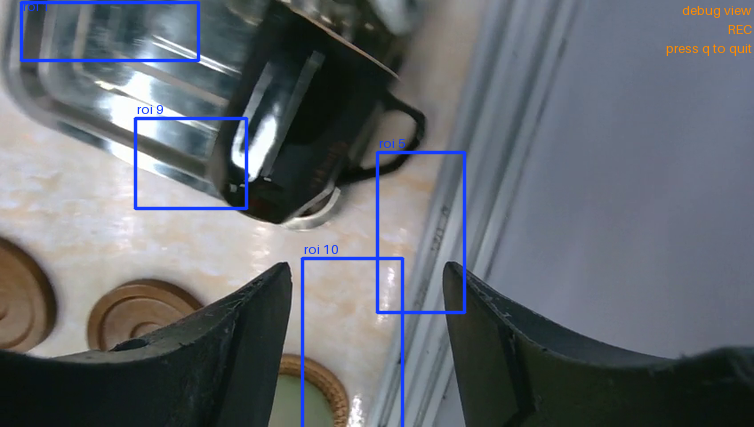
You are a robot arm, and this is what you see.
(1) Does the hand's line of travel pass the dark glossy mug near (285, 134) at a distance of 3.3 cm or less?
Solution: No
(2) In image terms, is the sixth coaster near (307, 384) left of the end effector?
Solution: Yes
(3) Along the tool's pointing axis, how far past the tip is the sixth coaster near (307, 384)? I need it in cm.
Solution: 1.6 cm
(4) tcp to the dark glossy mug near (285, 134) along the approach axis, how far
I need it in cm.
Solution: 8.8 cm
